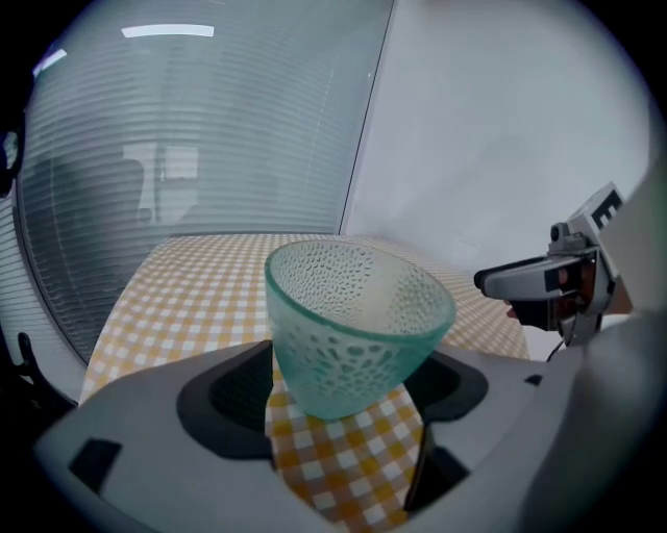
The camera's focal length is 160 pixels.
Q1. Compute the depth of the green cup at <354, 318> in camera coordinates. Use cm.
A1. 9.8

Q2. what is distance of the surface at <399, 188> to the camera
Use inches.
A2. 23.3

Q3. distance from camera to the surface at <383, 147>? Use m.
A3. 0.515

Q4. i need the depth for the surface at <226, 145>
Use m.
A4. 0.278

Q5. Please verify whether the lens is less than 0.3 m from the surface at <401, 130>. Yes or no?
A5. No

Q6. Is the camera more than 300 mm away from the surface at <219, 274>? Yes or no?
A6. No

